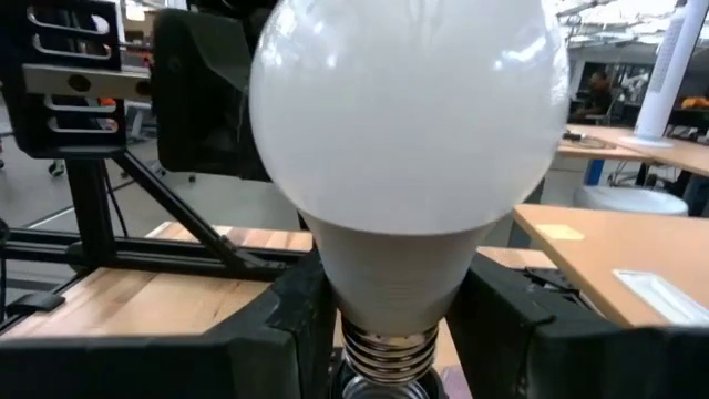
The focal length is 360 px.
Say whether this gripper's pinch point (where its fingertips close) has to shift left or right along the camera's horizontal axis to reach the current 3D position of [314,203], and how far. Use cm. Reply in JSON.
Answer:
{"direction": "left", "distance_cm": 1.7}

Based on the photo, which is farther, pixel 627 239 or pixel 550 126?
pixel 627 239

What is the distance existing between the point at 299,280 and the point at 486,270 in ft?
0.137

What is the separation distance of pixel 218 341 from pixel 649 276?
790 millimetres

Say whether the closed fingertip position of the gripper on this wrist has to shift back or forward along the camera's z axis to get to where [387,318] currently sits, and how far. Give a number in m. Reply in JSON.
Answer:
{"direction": "back", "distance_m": 0.030}

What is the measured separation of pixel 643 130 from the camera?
2.210m

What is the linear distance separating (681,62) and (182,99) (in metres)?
2.844

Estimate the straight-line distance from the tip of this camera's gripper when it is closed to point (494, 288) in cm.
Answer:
4.0

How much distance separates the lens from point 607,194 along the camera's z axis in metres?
1.550

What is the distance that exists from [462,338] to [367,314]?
0.027 meters

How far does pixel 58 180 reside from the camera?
2.913 meters

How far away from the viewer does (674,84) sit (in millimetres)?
2099

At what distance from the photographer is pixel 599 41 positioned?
386.6 cm

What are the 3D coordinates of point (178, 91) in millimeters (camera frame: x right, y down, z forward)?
(-63, -38, 128)

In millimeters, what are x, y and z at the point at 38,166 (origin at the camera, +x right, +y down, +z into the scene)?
(-2849, -288, 3216)

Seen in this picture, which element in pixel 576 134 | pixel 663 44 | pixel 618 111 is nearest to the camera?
pixel 576 134

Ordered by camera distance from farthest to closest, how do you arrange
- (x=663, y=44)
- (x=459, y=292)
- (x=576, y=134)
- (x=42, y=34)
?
(x=663, y=44) → (x=576, y=134) → (x=42, y=34) → (x=459, y=292)

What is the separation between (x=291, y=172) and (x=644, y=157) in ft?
6.995

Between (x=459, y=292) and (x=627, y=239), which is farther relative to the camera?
(x=627, y=239)

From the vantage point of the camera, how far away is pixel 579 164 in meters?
3.172

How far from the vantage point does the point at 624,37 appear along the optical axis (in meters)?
3.746

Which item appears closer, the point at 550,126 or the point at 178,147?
the point at 550,126

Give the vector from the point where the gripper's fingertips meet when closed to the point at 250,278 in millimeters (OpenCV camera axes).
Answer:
(-165, 100, 426)

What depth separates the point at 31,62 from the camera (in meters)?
0.117

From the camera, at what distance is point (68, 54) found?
0.122 meters

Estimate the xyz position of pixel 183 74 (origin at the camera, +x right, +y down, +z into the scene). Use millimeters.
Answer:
(-60, -44, 126)

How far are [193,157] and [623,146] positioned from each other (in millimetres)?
2228
